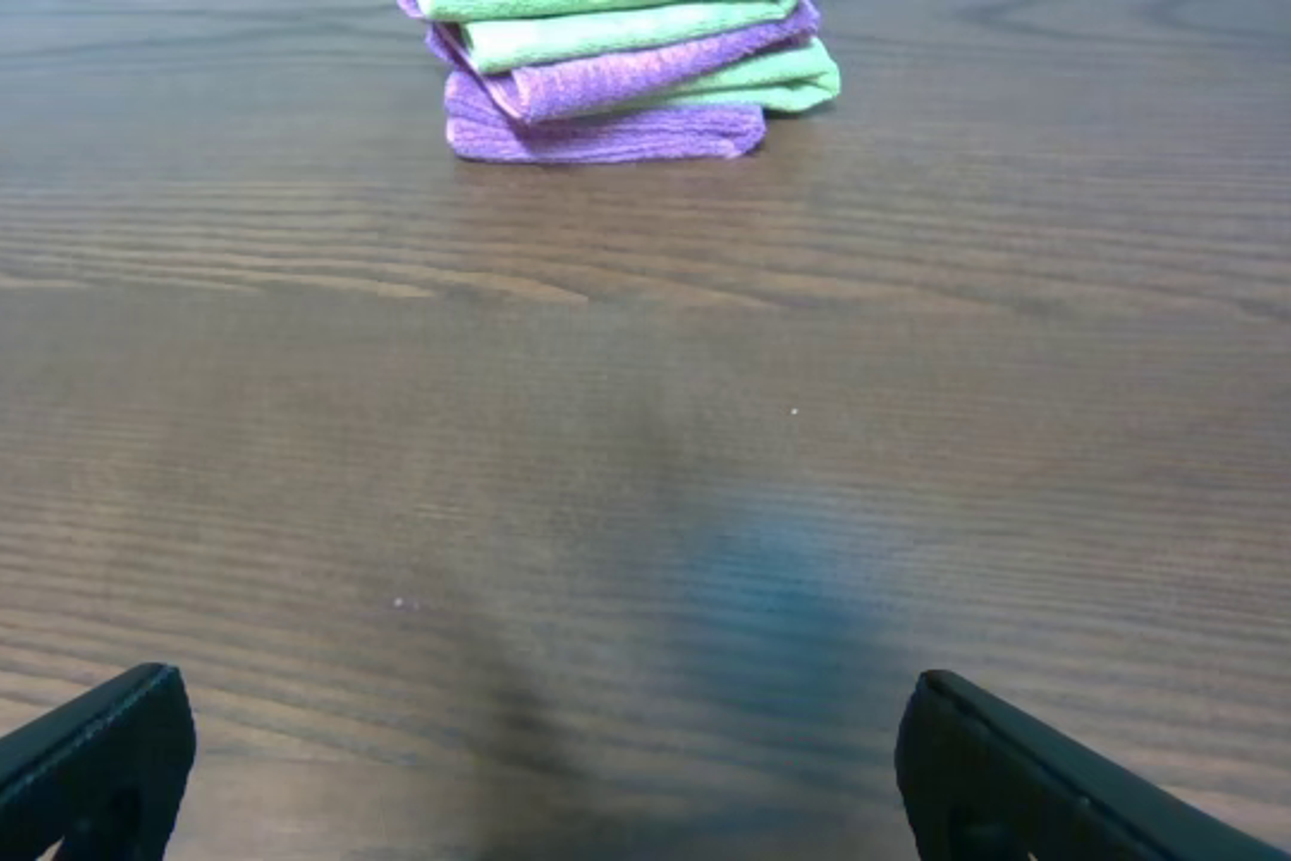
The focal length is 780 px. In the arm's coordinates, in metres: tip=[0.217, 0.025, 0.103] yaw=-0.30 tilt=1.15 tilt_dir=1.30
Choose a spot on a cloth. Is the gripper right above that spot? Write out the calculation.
Cloth: at (713, 130)
Going straight down, the gripper lands: below the picture
Gap right in the picture ≈ 0.077 m
Gap up in the picture ≈ 0.302 m
Picture right, in the arm's axes = (cos(yaw), sin(yaw)) = (cos(-0.30), sin(-0.30)) = (0.955, -0.296)
Picture up, in the arm's axes = (-sin(yaw), cos(yaw)) = (0.296, 0.955)
Move = gap right * picture right + gap up * picture up = 0.077 * (0.955, -0.296) + 0.302 * (0.296, 0.955) = (0.163, 0.266) m
New position = tip + move = (0.217, 0.025) + (0.163, 0.266) = (0.380, 0.291) m
Distance to move = sqrt(0.163^2 + 0.266^2) = 0.312 m
Lined up (within 0.02 m)? 0.312 >= 0.02, so no
